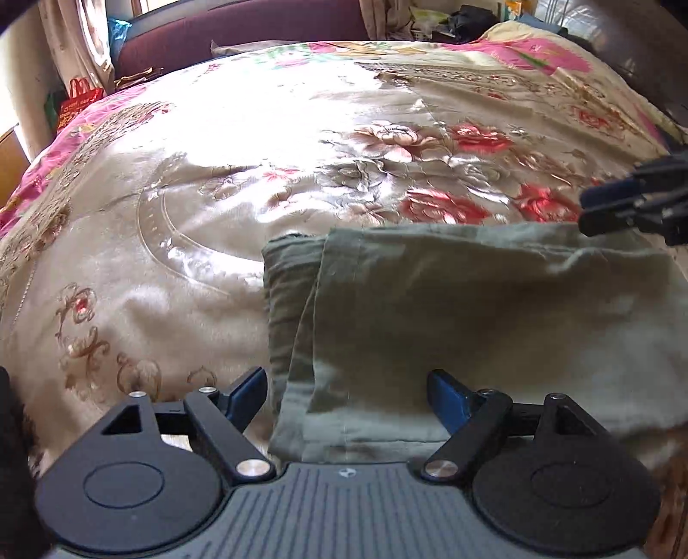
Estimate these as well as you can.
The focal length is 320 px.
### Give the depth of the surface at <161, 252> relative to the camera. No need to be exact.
23 cm

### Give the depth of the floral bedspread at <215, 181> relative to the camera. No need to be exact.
28 cm

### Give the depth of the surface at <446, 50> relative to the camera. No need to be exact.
78 cm

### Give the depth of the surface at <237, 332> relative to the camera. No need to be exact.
18 cm

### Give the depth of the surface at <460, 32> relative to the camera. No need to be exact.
107 cm

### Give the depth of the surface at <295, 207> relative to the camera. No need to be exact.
24 cm

